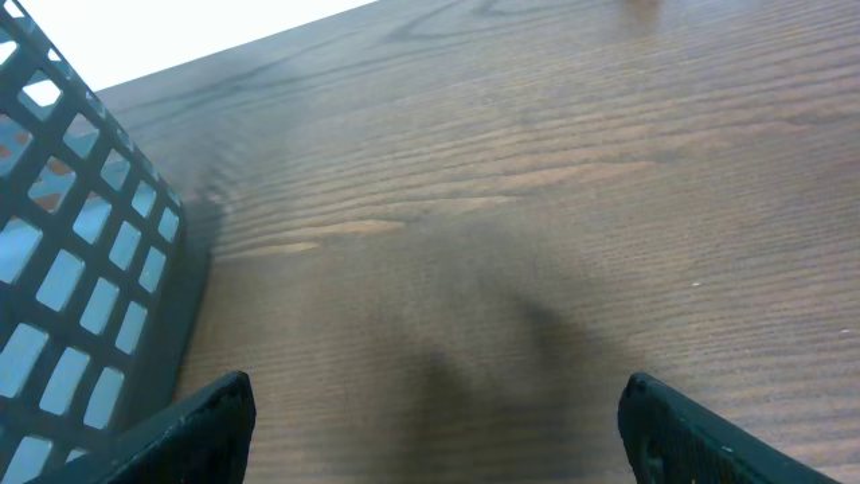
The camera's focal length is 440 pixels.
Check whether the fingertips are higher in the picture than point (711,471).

yes

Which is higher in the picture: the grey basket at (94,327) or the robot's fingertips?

the grey basket at (94,327)

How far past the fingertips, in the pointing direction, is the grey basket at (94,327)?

around 0.089 m

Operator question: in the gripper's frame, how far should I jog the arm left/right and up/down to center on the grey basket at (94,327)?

0.154 m to the left, then 0.049 m down

